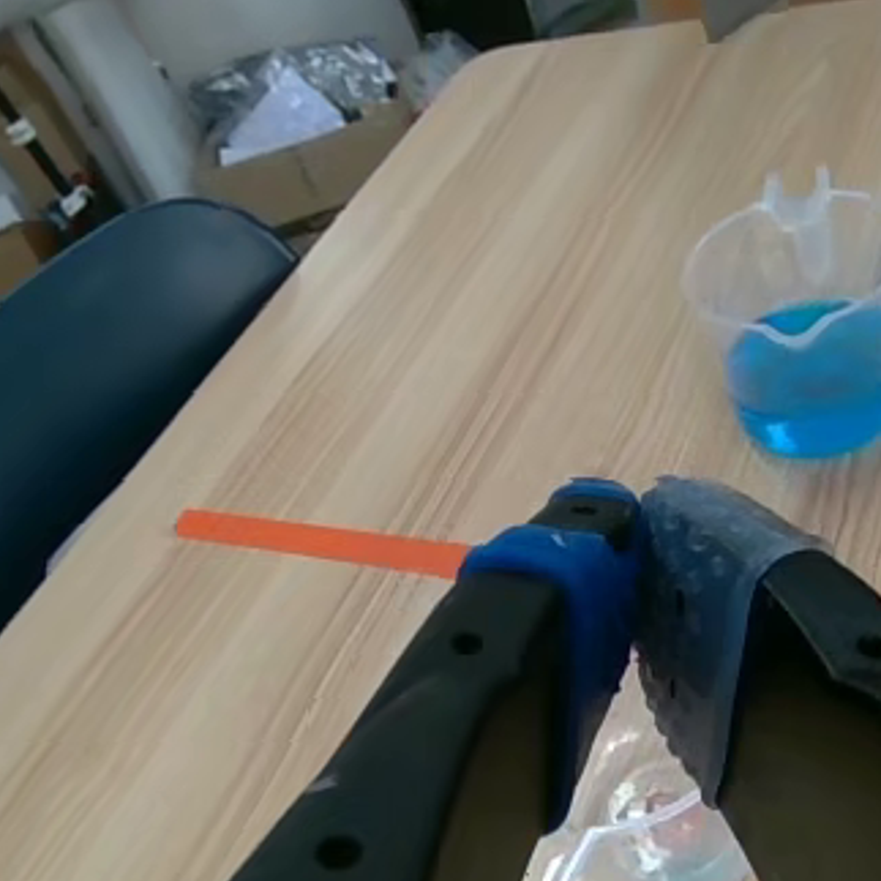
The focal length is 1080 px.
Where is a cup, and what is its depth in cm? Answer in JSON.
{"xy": [795, 285], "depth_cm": 49.0}
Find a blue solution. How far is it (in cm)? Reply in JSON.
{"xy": [827, 399], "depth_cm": 43.6}
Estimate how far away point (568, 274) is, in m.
0.639
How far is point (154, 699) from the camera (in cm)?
50.2
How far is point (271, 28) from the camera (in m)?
2.473
